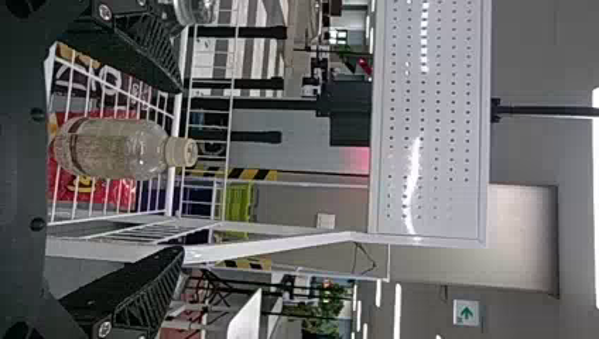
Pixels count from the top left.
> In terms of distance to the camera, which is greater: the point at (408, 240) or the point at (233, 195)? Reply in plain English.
The point at (233, 195).
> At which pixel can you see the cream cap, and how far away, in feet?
(182, 151), 1 ft
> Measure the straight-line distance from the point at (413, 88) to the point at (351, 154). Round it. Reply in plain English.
Roughly 6 ft in a straight line.
